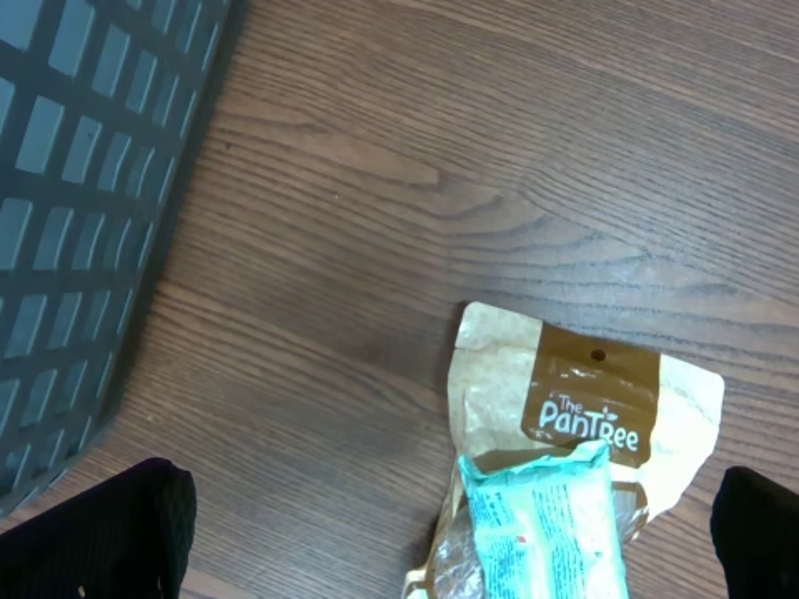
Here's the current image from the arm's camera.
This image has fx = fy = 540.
Which direction and how far sideways to align the fingertips with the crinkled cream bag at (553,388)? Answer: 56 millimetres right
In this image, how far are the gripper's fingertips from the teal packet? Answer: ~190 millimetres
Along the gripper's pointing direction, how far is the fingertip plane from the crinkled cream bag? Answer: ~163 millimetres
